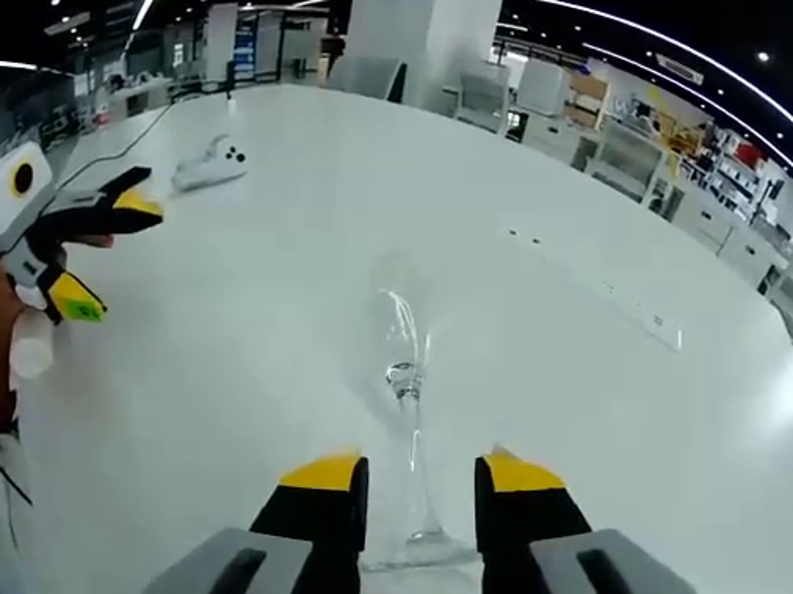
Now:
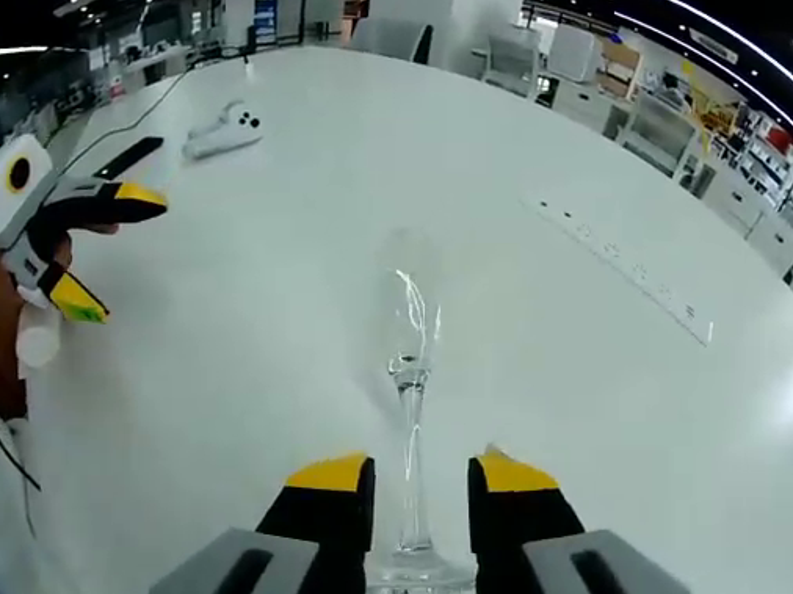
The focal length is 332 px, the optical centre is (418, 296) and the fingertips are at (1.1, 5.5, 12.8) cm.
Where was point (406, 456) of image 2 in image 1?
[410, 450]
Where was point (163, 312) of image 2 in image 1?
[157, 326]
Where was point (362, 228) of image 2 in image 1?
[350, 253]
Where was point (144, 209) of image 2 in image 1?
[141, 219]
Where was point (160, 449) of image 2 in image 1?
[151, 453]
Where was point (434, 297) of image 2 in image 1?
[424, 314]
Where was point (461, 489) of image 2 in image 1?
[468, 488]
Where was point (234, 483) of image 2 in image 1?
[225, 486]
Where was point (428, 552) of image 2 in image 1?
[439, 536]
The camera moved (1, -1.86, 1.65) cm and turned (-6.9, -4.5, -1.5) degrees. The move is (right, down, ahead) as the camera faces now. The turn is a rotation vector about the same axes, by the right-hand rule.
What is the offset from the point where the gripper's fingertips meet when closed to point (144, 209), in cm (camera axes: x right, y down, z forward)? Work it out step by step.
In image 1: (141, 219)
Lens distortion: too large to triangulate
Estimated depth ≈ 18.0 cm
Right of the camera ≈ -20.6 cm
Down from the camera ≈ -6.6 cm
From the fingertips = (right, down, depth) - fingertips = (-20.6, -6.6, 18.0) - (1.1, 5.5, 12.8) = (-21.7, -12.1, 5.2) cm
If I closed now, would that point be between the fingertips? no
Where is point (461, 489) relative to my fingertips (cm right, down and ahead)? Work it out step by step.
In image 1: (468, 488)
Lens distortion: noticeable, but triangulation still works here
With the camera's turn undone = (468, 488) rotated by (6.9, 4.5, 1.5) degrees = (487, 442)
Parallax in y = 442 - 489 = -47 px
Pixels from centre = 442 - 296 = 146 px
Depth = (focal length · move down - pixels from centre · move ahead) / parallax = (332 · (-1.86) - 146 · 1.65) / (-47) = (-617.52 - 240.9) / (-47) = -858.42 / (-47) = 18.3 cm
Right of the camera ≈ 2.7 cm
Down from the camera ≈ 12.2 cm
From the fingertips = (right, down, depth) - fingertips = (2.7, 12.2, 18.3) - (1.1, 5.5, 12.8) = (1.6, 6.7, 5.5) cm
If I closed now, would that point be between the fingertips? no
